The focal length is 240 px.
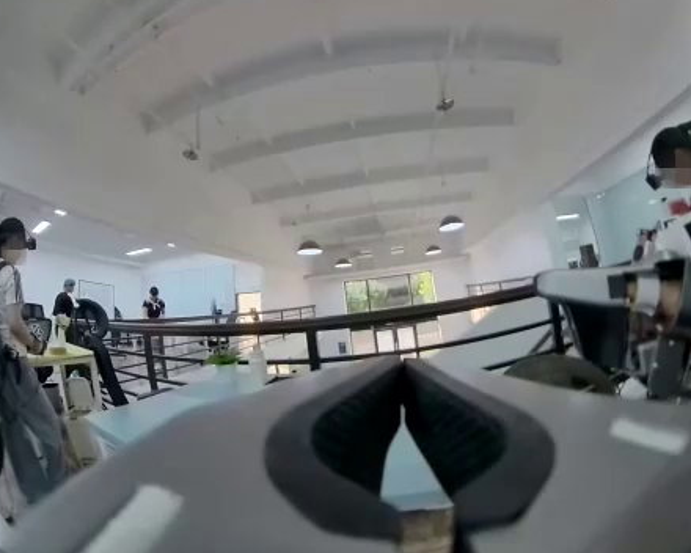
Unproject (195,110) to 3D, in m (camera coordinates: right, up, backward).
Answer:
(-2.092, 2.063, -2.543)

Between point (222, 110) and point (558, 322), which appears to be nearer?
point (558, 322)

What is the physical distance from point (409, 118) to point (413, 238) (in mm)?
4561

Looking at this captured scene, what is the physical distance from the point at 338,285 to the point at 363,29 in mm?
7043

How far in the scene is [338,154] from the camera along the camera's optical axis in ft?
13.87

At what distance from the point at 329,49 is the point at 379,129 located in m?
1.66

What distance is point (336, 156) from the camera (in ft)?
13.97

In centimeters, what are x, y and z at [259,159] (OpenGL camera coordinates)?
(-168.3, 213.4, -414.7)

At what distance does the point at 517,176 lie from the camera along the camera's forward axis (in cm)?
373.2

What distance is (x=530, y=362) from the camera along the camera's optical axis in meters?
0.91

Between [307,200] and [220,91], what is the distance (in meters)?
3.51

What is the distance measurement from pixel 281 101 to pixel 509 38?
3082 mm

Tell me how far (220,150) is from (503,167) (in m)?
5.79

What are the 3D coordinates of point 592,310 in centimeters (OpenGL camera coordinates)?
(21.2, -3.9, -14.0)

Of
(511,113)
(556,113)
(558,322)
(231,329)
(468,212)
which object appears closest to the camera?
(558,322)

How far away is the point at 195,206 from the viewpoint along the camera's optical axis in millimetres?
3976

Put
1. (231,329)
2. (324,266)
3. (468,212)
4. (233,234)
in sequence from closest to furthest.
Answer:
(231,329) → (233,234) → (468,212) → (324,266)

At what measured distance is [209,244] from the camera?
14.436ft

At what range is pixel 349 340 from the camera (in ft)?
27.67

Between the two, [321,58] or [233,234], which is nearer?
[321,58]

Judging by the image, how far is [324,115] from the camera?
318.2 centimetres

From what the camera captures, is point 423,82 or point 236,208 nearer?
point 423,82

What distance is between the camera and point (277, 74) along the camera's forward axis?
2218 mm
